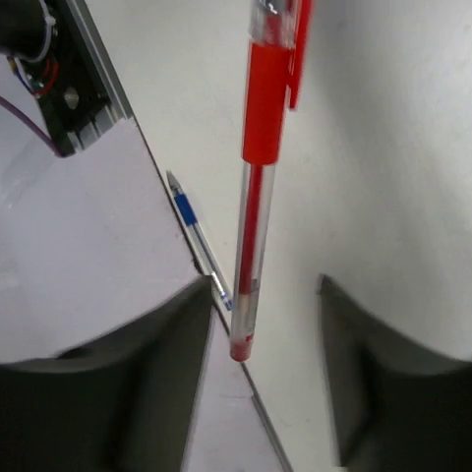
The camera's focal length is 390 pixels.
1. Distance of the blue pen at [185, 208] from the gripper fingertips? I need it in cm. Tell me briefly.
Something like 21.9 centimetres.
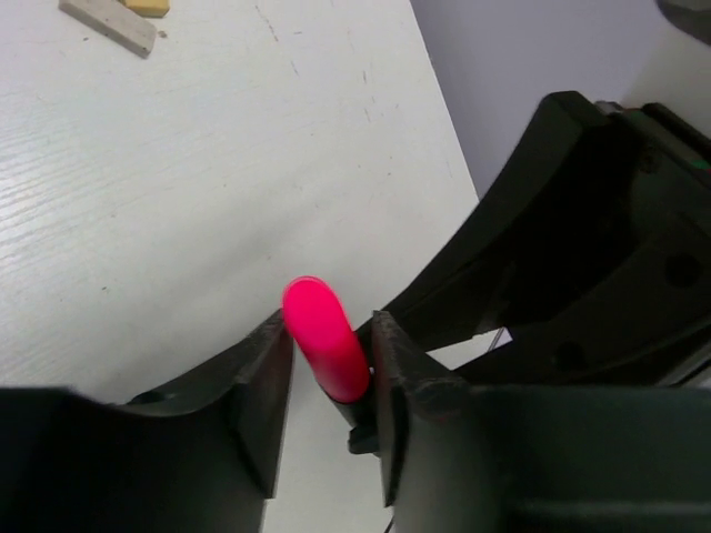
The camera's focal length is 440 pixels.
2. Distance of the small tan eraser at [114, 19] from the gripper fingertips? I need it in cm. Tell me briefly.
Something like 26.5 centimetres.
